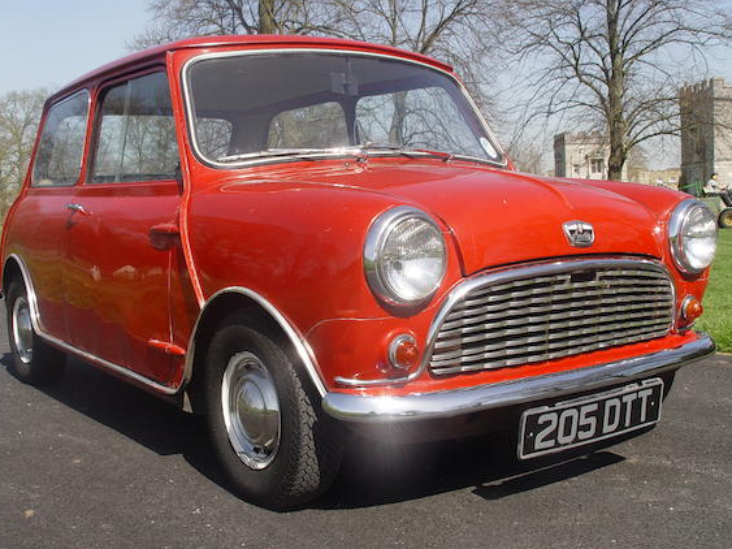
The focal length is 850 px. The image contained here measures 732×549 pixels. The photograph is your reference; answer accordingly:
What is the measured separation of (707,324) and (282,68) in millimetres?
3940

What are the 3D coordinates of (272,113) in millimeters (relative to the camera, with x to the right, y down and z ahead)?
(-420, -721, 3794)

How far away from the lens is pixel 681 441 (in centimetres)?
365

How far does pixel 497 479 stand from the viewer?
10.5 feet

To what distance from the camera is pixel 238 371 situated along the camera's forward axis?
3055mm

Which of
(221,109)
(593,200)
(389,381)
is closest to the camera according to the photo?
(389,381)

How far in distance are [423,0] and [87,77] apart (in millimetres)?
18063

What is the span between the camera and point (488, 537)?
2.66 m

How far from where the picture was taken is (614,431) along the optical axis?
9.69ft

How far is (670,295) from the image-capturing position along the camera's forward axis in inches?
125

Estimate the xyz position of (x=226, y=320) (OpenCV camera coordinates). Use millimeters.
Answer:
(-494, 164, 3006)

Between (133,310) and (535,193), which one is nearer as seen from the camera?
(535,193)

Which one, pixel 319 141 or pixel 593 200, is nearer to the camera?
pixel 593 200

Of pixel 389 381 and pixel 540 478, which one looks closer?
pixel 389 381

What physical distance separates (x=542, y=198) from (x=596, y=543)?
1.15 meters

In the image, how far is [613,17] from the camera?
23077mm

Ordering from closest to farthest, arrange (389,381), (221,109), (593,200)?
(389,381)
(593,200)
(221,109)

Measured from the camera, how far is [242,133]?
3.62m

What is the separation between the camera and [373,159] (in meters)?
3.64

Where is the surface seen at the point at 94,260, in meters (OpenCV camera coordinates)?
(-1.24, -0.06, 3.85)

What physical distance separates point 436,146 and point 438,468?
1513 mm

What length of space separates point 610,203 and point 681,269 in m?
0.42

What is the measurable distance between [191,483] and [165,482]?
0.11 metres
